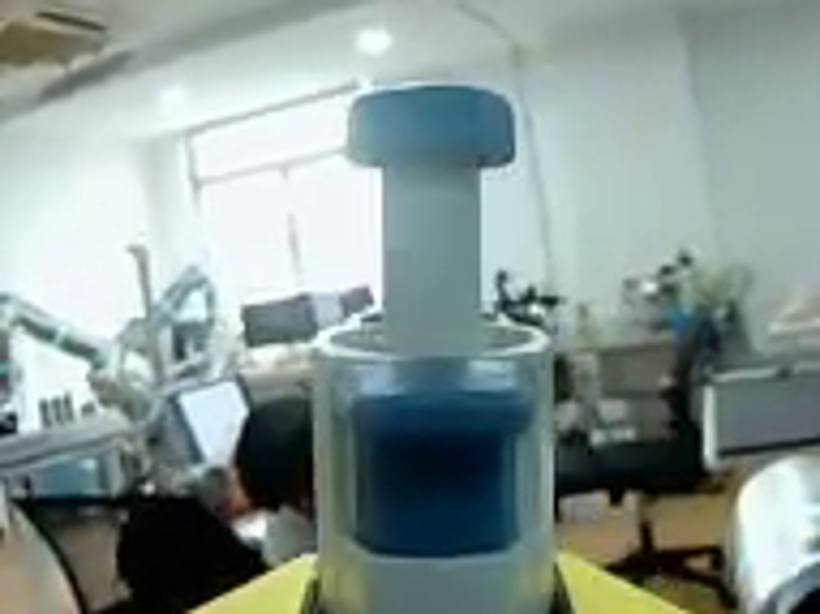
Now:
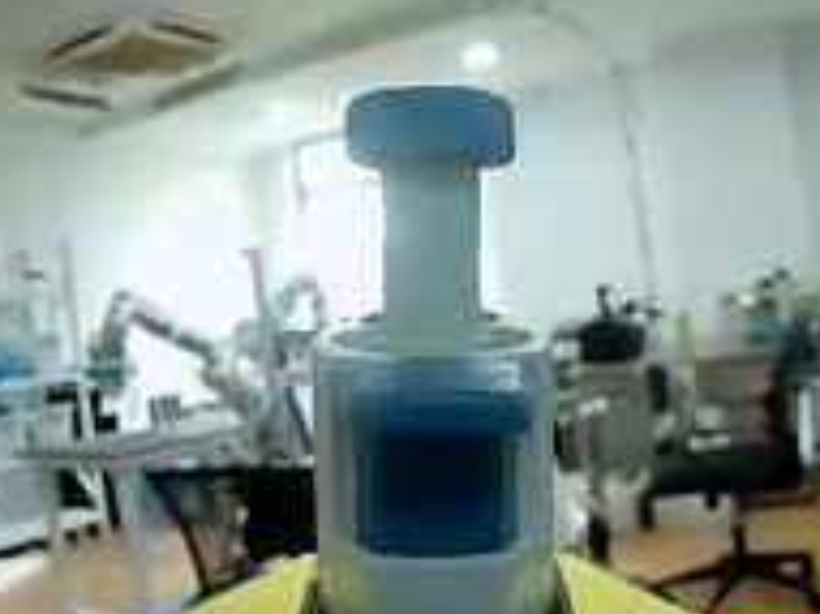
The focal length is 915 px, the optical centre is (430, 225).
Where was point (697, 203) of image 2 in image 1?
[597, 187]
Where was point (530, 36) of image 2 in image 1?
[424, 20]
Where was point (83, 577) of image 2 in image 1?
out of view
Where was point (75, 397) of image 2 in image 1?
out of view
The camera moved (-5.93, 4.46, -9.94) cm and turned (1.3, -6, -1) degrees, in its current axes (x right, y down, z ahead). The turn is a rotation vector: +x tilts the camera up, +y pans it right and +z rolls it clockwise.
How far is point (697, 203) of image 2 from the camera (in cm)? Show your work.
Match in image 1: (597, 187)
Lens distortion: small
With the camera's turn undone = (597, 187) rotated by (-1.3, 6, 1) degrees = (699, 211)
Parallax in y = 211 − 203 = 8 px, too small to triangulate
Estimated depth ≈ 539.7 cm
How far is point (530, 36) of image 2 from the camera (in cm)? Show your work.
Match in image 1: (424, 20)
Lens distortion: small
With the camera's turn undone = (424, 20) rotated by (-1.3, 6, 1) degrees = (523, 42)
Parallax in x = 523 − 530 = -7 px, too small to triangulate
Estimated depth ≈ 487.9 cm
